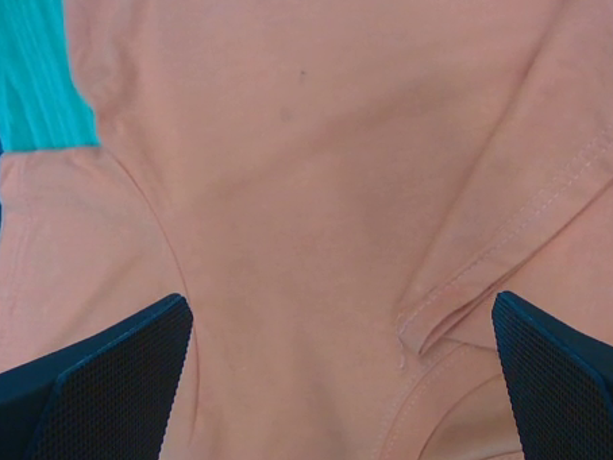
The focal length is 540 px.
> how far is the t-shirt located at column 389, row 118 in front of gripper along the direction its pointing
(Unit: centimetres) Number only.
13
> Can you confirm the t-shirt lies to the right of the end effector? Yes or no?
Yes
